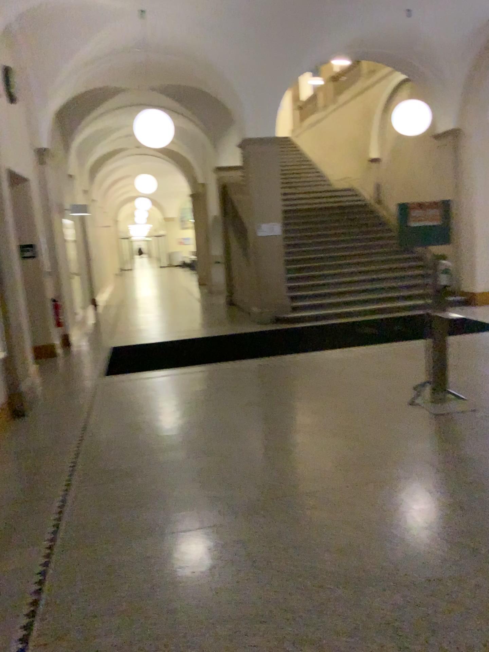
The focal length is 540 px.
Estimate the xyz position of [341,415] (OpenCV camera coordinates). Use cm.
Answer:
(86, 85, 475)

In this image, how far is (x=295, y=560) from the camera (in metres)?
2.70

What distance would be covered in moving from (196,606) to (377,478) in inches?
60.7

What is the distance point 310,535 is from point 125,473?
4.99ft

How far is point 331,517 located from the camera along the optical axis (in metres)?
3.07

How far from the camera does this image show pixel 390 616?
2270 millimetres

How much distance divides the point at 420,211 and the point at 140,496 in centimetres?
348

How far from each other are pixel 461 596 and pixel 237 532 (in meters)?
1.17

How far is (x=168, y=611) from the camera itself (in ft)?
7.85

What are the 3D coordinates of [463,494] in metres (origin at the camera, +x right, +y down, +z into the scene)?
(1.32, 1.05, 3.24)

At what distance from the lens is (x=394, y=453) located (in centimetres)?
386

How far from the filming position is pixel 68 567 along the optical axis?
2.76 m

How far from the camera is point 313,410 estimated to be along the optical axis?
16.3 feet

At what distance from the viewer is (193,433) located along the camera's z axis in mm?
4602

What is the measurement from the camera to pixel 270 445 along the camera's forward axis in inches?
165

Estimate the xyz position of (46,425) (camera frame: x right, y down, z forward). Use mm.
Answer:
(-1828, 986, 4996)
